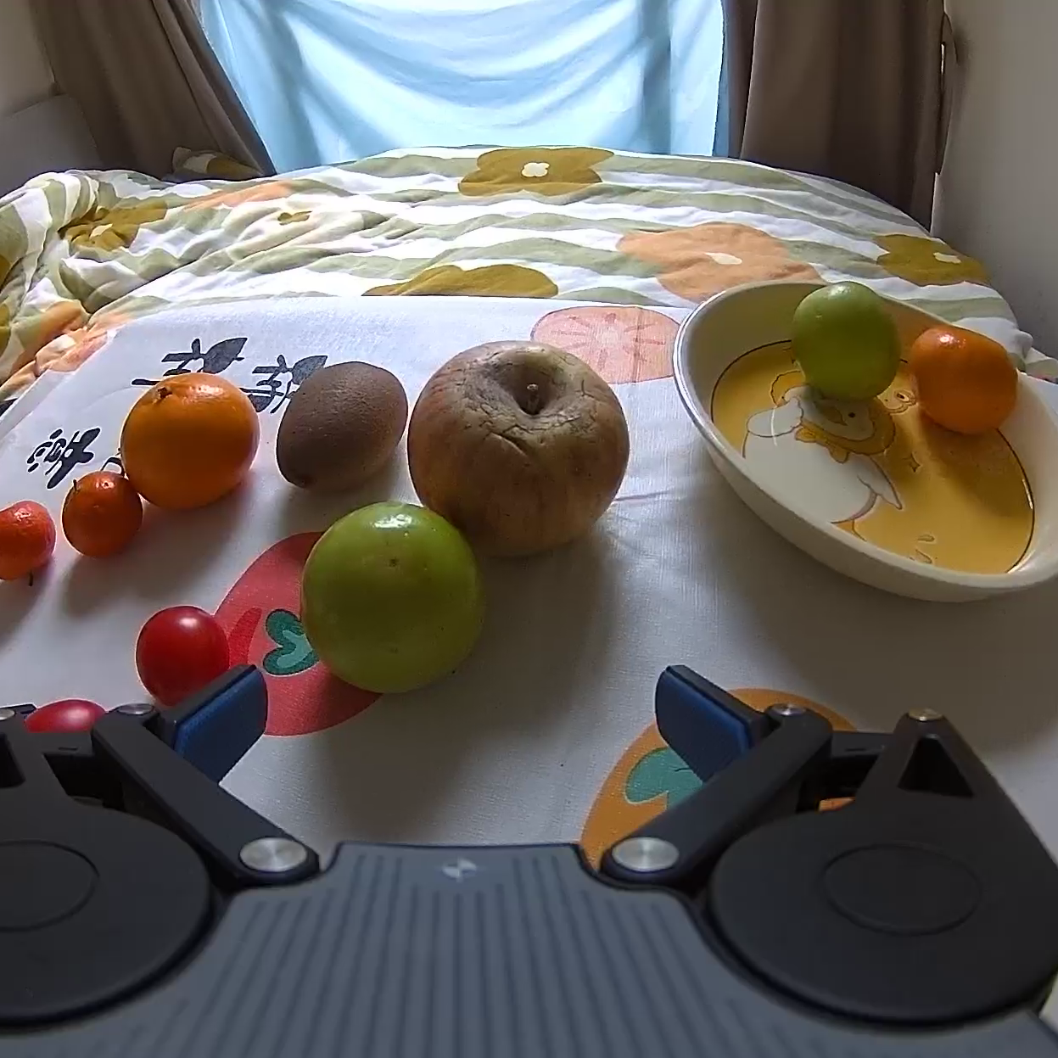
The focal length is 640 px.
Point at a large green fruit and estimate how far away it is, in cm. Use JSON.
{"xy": [391, 596], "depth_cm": 16.2}
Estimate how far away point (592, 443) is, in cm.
17.9
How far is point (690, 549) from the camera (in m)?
0.21
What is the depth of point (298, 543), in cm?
23.3
